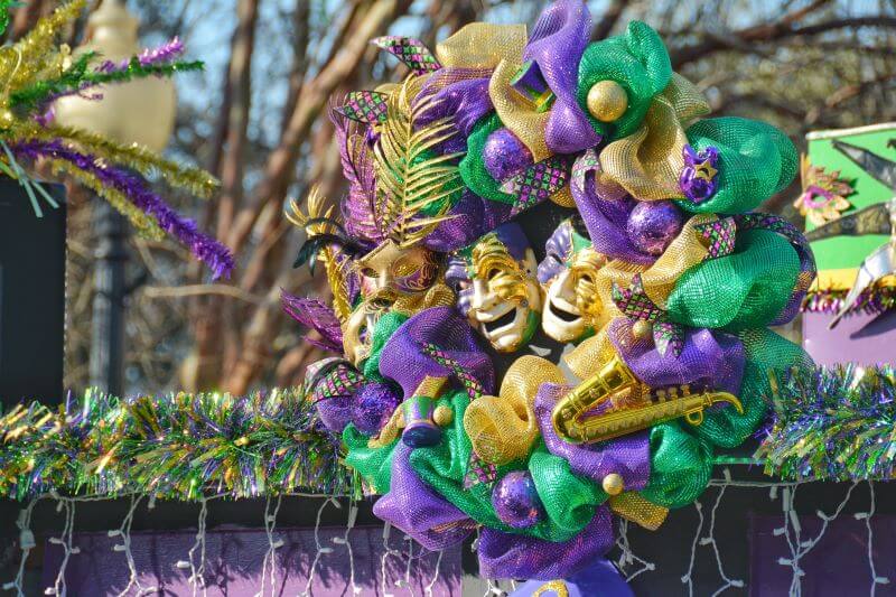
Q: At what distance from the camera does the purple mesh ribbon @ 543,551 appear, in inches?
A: I'd estimate 100.4 inches.
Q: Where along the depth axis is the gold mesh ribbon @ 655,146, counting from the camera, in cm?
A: 251.3 centimetres from the camera.
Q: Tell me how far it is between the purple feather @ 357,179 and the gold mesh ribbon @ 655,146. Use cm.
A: I get 43.1 centimetres.
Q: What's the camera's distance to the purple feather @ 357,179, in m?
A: Close to 2.727 metres.
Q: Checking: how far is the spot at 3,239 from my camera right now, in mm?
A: I'd estimate 3004 millimetres.
